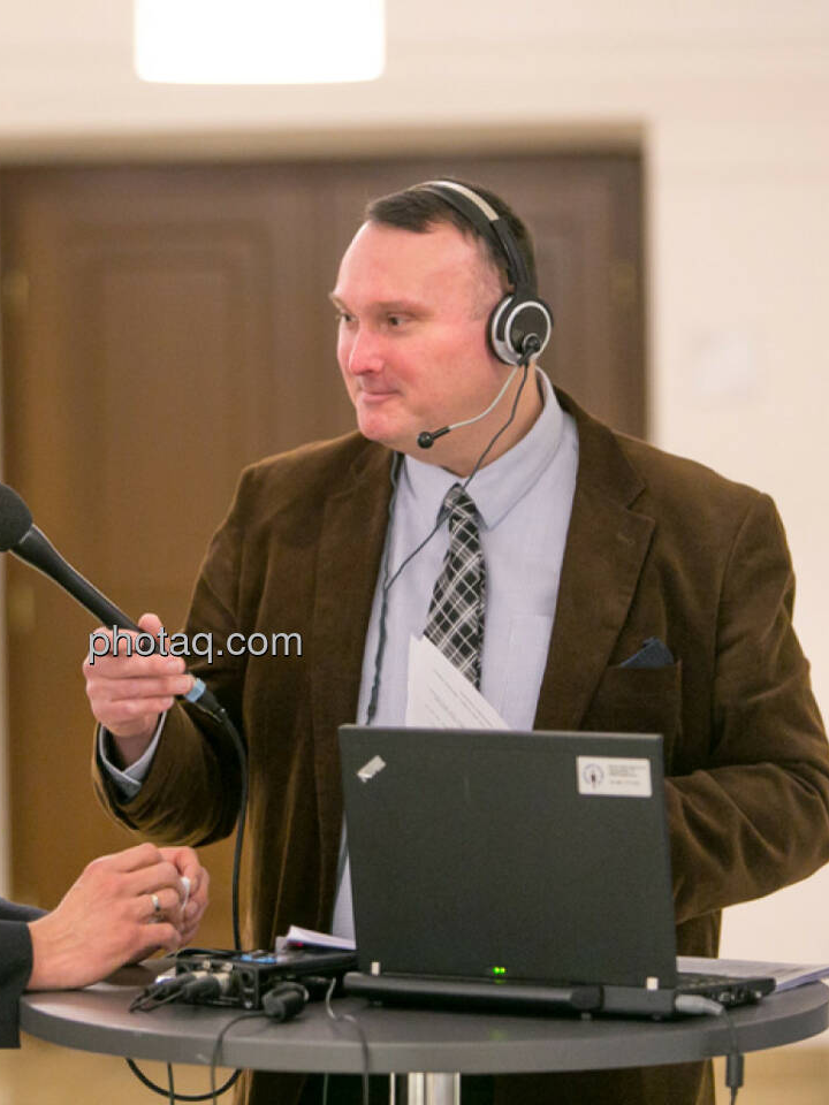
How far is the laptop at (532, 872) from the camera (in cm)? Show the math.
Endpoints: (346, 978), (770, 992)
True size ≈ 36.3 cm
Size in pixels = √((770 − 346)² + (992 − 978)²) = 424 px
Focal length ≈ 3740 px
Depth = focal length × true size ÷ size in pixels = 3740 × 36.3 ÷ 424 = 320.2 cm
